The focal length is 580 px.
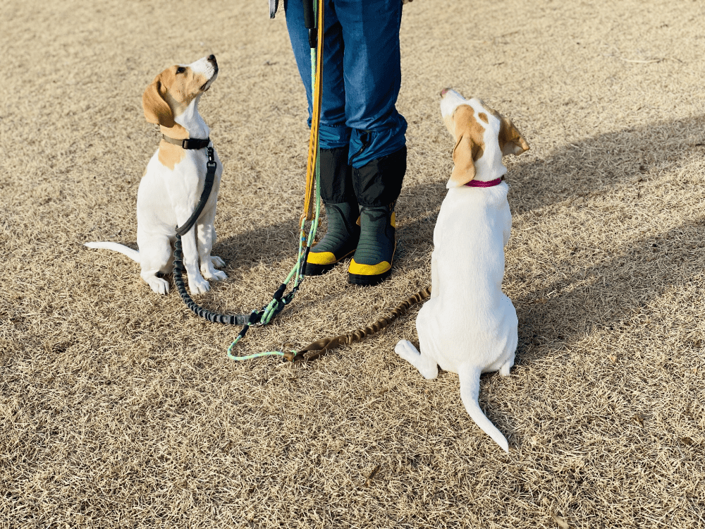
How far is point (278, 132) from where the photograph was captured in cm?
463

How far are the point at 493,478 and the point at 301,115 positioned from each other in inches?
143

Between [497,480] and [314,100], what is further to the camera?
[314,100]

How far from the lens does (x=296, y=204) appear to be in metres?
3.72

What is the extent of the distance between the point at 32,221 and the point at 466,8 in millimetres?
5425

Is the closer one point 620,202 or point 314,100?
point 314,100

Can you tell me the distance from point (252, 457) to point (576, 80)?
434cm

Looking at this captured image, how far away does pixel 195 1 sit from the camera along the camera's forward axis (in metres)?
8.01

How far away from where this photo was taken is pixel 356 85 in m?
2.70

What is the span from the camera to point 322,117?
298cm

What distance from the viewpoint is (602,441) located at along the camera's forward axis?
2082 millimetres

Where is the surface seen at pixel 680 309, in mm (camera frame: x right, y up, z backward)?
(1489, -203, -2625)

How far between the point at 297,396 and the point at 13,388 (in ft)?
4.03

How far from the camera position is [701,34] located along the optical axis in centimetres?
547

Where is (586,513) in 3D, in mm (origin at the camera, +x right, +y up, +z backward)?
(752, -802, -1862)

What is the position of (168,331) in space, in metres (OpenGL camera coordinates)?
(-0.87, -0.31, -2.73)

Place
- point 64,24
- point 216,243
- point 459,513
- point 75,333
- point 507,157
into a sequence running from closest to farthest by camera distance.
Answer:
1. point 459,513
2. point 75,333
3. point 216,243
4. point 507,157
5. point 64,24

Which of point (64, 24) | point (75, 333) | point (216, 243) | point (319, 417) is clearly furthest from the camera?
point (64, 24)

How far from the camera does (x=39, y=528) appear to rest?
6.37 feet

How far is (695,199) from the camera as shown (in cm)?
335

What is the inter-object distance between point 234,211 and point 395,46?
5.02 ft

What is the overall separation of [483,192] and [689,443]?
1154 millimetres

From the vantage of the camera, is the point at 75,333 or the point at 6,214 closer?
the point at 75,333
